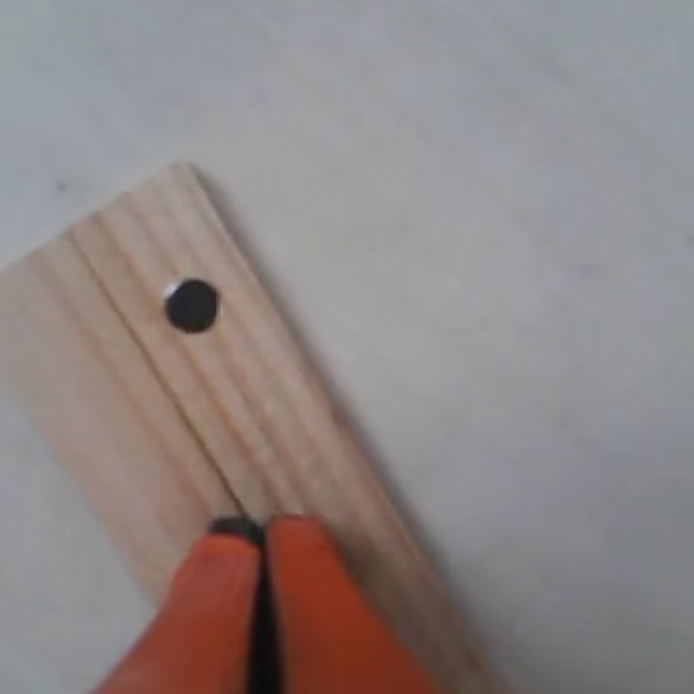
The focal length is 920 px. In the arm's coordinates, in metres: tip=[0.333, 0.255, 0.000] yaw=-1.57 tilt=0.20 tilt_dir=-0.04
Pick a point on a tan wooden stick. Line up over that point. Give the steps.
Tan wooden stick: pixel (219, 416)
Going straight down, the gripper lands at: (264, 546)
Error right in the picture ≈ -0.007 m
Error up in the picture ≈ 0.019 m
Picture right, in the arm's axes = (cos(yaw), sin(yaw)) = (cos(-1.57), sin(-1.57)) = (0.001, -1.000)
Picture up, in the arm's axes = (-sin(yaw), cos(yaw)) = (1.000, 0.001)
Move = error right · picture right + error up · picture up = -0.007 · (0.001, -1.000) + 0.019 · (1.000, 0.001) = (0.019, 0.007) m
New position = tip + move = (0.333, 0.255) + (0.019, 0.007) = (0.352, 0.262) m
Length of the move = √(0.019² + 0.007²) = 0.02025 m
Lined up before the move (within 0.02 m)? 0.02025 ≥ 0.02, so no
